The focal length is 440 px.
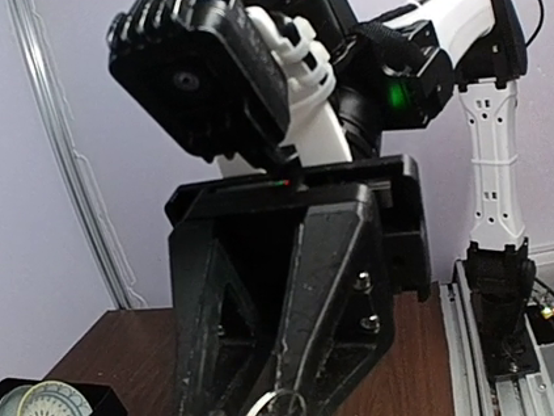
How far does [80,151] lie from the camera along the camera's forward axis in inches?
34.44

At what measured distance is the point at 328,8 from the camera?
19.7 cm

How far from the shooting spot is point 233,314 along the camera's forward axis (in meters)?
0.16

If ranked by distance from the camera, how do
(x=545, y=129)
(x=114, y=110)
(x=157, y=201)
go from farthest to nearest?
(x=157, y=201) → (x=114, y=110) → (x=545, y=129)

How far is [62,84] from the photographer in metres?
0.82

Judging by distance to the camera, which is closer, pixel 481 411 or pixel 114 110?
pixel 481 411

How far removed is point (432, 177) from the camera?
2.277 ft

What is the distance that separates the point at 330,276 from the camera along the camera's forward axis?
123 mm

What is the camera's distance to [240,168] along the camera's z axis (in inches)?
6.82

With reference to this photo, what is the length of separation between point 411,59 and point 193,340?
19.0 cm

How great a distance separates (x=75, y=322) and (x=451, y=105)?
0.83 metres

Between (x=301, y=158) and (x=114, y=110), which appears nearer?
(x=301, y=158)

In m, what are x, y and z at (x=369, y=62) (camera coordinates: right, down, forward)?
(0.051, -0.078, 0.227)

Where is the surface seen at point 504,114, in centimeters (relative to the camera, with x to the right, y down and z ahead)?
(24.9, -9.9, 43.0)

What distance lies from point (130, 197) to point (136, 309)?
242mm

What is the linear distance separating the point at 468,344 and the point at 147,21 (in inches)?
23.53

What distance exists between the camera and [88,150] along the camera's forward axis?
86.8 centimetres

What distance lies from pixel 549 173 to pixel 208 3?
0.74 metres

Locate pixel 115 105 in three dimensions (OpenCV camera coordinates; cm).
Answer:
(-31.5, -20.2, 81.0)

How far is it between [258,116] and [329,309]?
5.7 cm

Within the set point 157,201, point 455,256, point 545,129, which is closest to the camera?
point 545,129

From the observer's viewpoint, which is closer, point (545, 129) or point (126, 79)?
point (126, 79)

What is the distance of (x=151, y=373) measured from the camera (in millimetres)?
673
